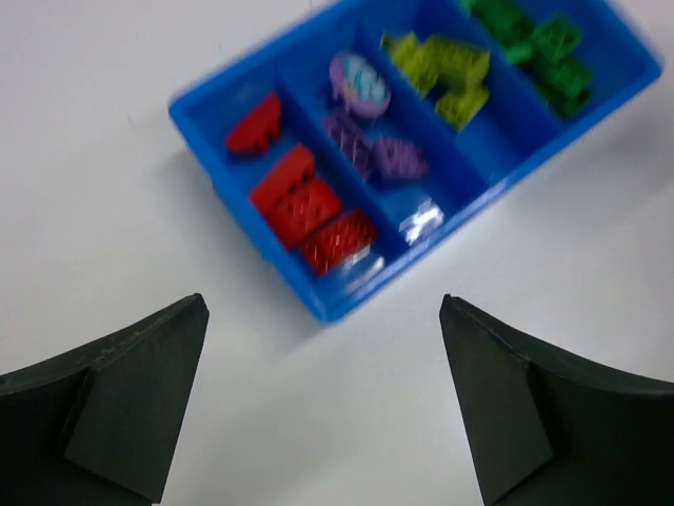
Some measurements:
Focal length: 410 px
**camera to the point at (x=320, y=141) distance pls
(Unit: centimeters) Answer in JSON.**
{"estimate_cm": 34}

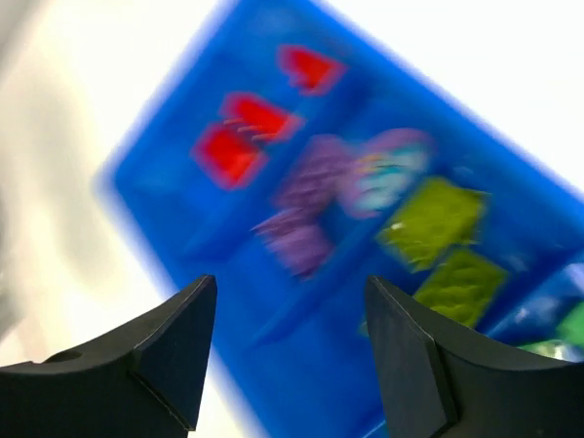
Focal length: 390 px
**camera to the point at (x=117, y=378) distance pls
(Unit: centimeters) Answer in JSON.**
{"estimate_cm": 6}

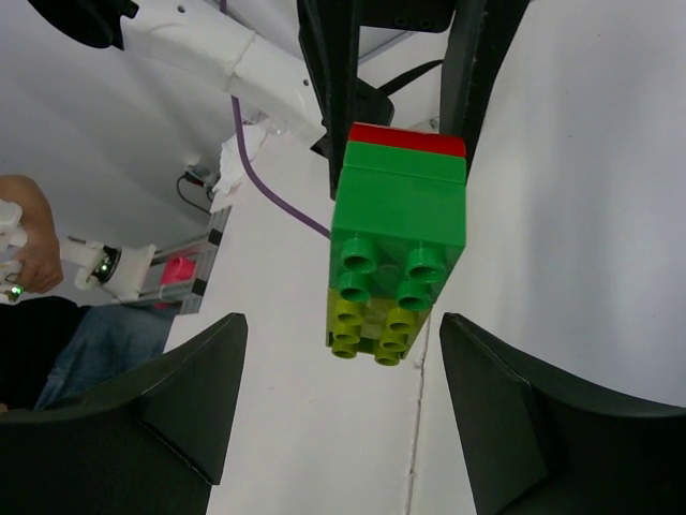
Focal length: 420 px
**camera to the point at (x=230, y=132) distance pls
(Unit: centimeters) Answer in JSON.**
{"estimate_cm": 114}

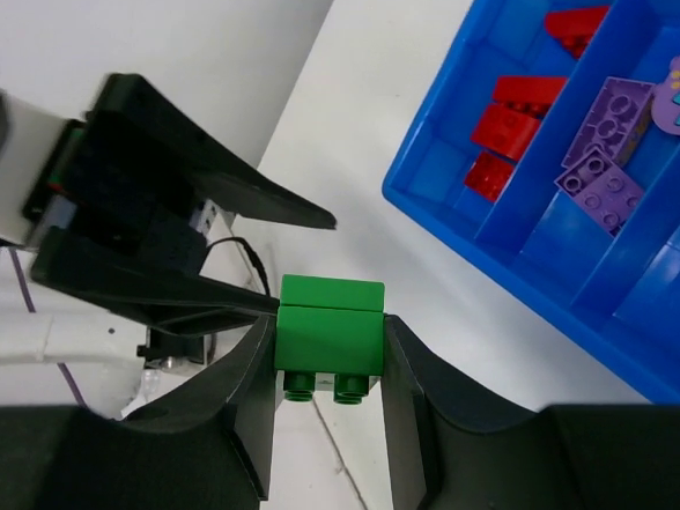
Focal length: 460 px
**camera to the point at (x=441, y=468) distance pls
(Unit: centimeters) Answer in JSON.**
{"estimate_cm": 7}

